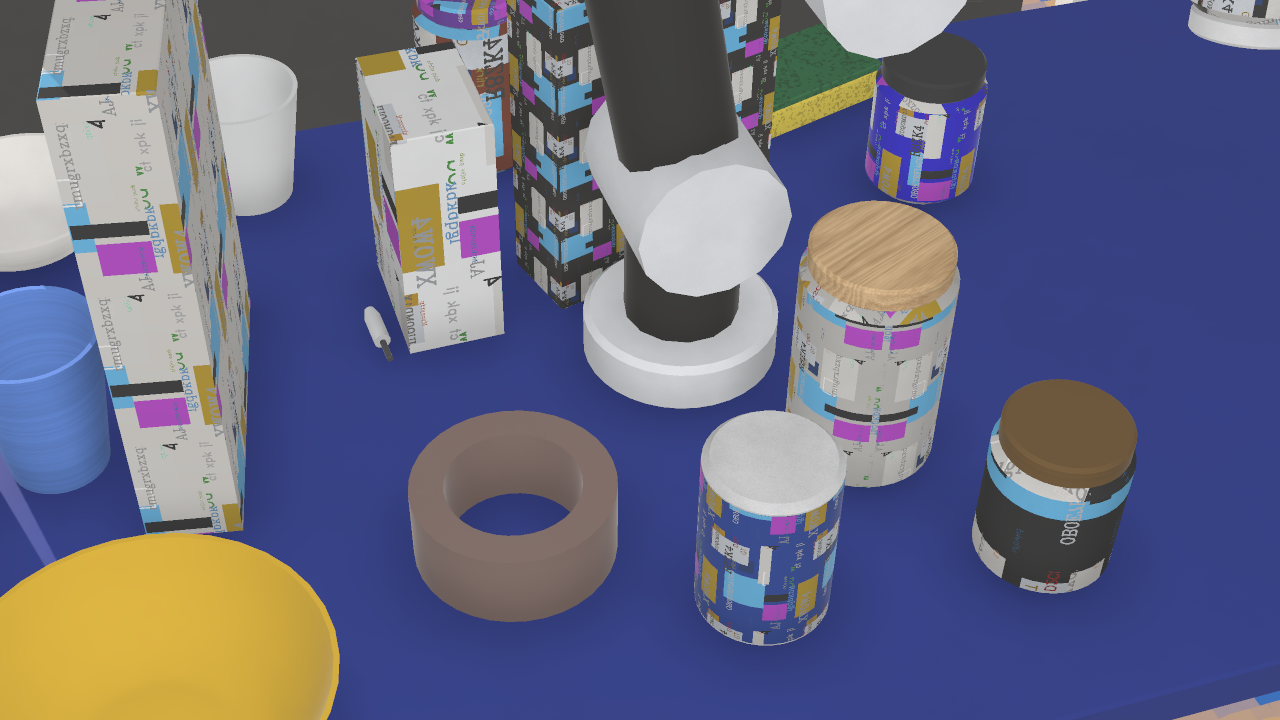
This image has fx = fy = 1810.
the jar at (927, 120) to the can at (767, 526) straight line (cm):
40.5
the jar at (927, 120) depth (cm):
119.8
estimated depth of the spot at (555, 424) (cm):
101.9
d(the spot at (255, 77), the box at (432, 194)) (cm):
24.6
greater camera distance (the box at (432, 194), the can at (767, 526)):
box
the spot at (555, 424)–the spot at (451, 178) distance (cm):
15.8
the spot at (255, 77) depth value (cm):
123.2
